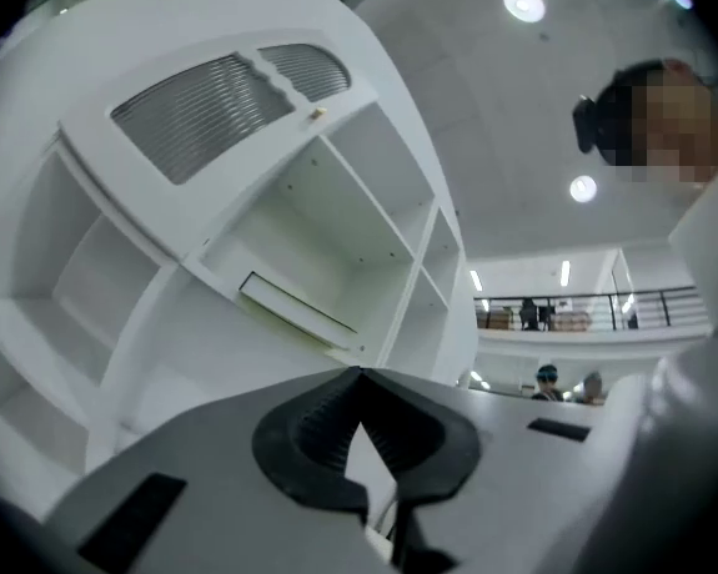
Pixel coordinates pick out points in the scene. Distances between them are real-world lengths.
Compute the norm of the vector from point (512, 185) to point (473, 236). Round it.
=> 152cm
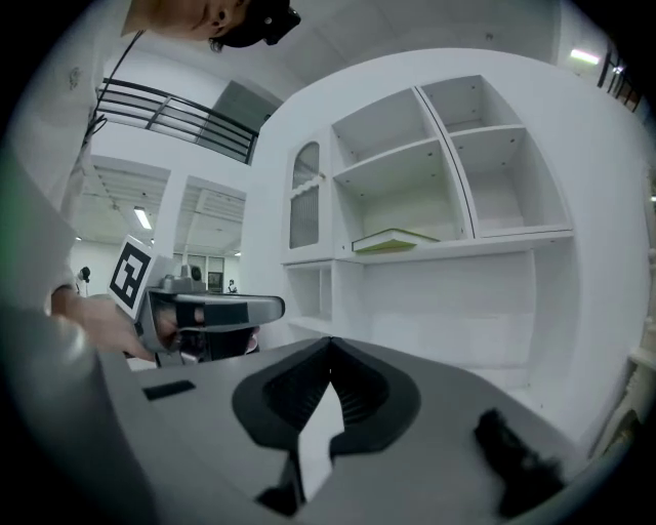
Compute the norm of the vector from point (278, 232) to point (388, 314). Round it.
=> 104cm
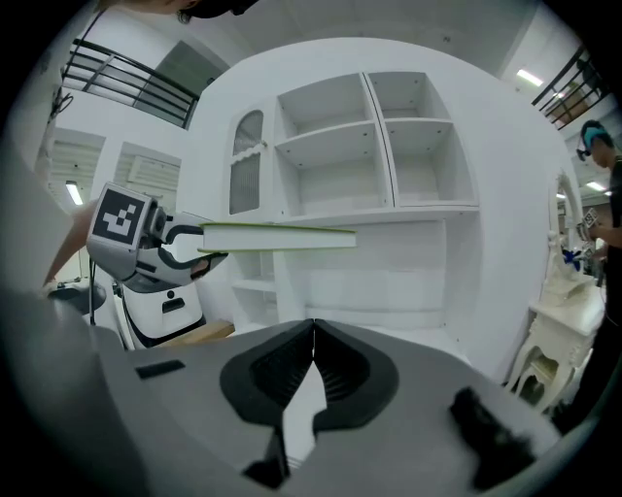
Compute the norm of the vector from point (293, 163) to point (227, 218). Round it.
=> 41cm
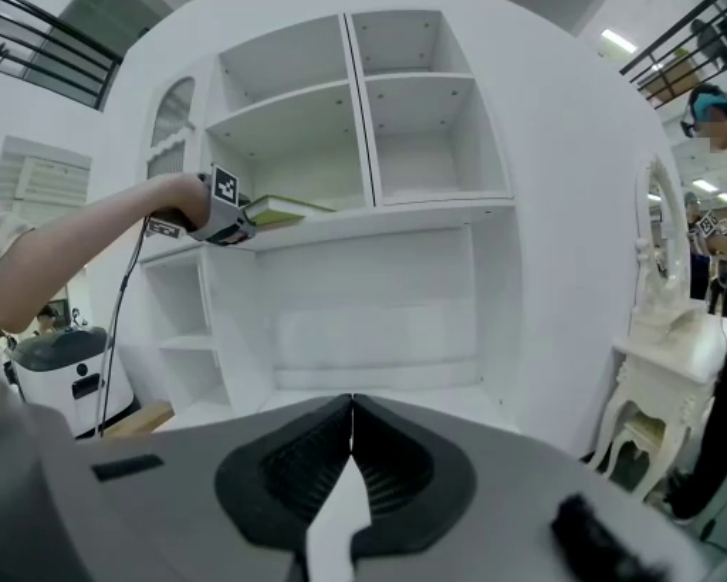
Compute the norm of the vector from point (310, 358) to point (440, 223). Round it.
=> 59cm
